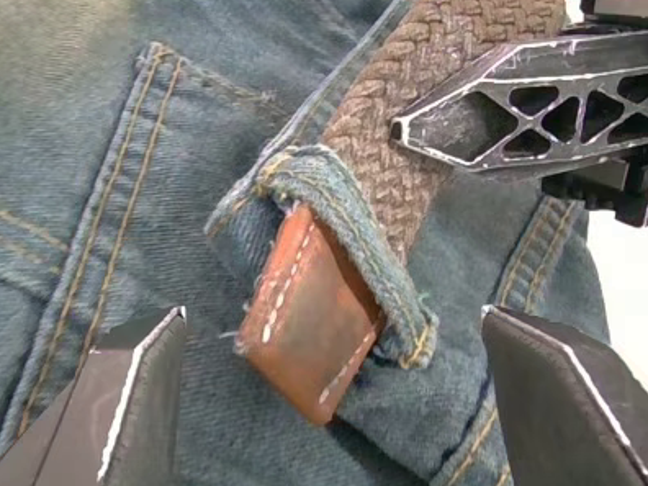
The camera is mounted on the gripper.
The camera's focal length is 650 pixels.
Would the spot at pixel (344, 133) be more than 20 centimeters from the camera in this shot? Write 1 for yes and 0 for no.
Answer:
0
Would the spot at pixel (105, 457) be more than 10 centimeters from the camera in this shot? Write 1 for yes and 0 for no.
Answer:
0
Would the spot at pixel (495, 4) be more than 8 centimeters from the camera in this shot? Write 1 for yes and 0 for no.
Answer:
1
